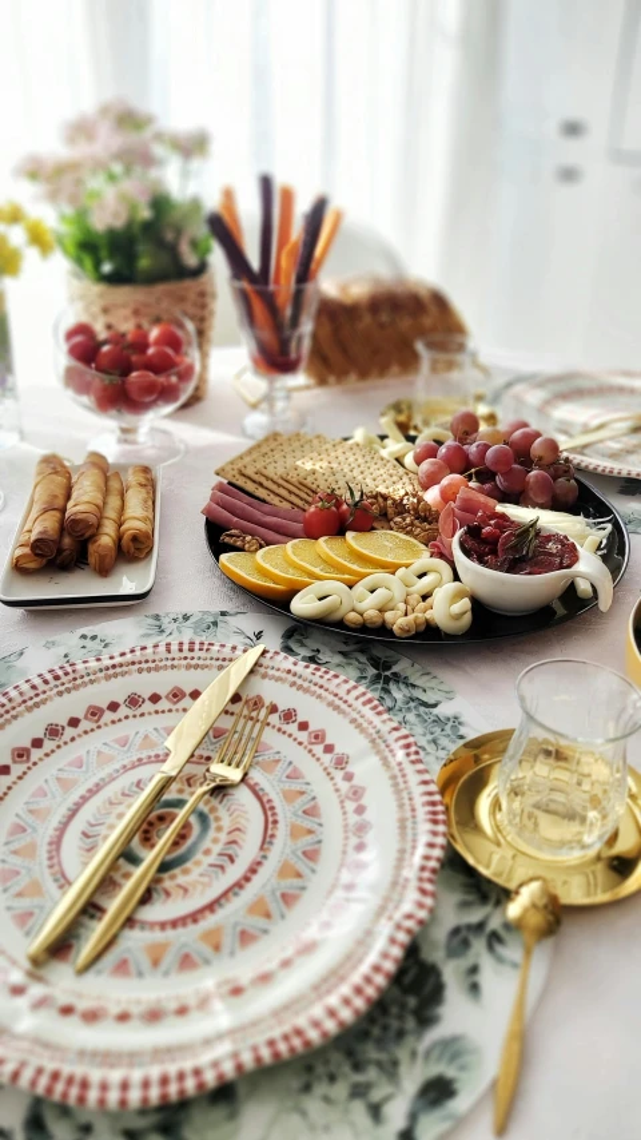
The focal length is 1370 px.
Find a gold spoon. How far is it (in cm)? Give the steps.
Position in the image: (532, 926)
Edges: (497, 1135), (537, 878)
Size in pixels = √((537 - 497)² + (1135 - 878)²) = 260 px
Actual size ≈ 12.4 cm
Distance = focal length × actual size / size in pixels = 1370 × 12.4 / 260 = 65.3 cm
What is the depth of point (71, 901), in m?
0.66
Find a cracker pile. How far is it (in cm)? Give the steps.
Position in the image: (313, 469)
Edges: (222, 467), (411, 475)
Size in pixels = √((411 - 222)² + (475 - 467)²) = 189 px
Actual size ≈ 14.4 cm
Distance = focal length × actual size / size in pixels = 1370 × 14.4 / 189 = 104.4 cm
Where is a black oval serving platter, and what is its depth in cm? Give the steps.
Position in the image: (485, 616)
Edges: (253, 600), (625, 568)
Size in pixels = √((625 - 253)² + (600 - 568)²) = 373 px
Actual size ≈ 24.1 cm
Distance = focal length × actual size / size in pixels = 1370 × 24.1 / 373 = 88.5 cm
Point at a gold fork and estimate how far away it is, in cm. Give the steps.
Position in the image: (214, 778)
Edges: (78, 973), (270, 703)
Size in pixels = √((270 - 78)² + (973 - 703)²) = 331 px
Actual size ≈ 17.9 cm
Distance = focal length × actual size / size in pixels = 1370 × 17.9 / 331 = 74.1 cm
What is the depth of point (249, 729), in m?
0.77
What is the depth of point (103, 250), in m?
1.23
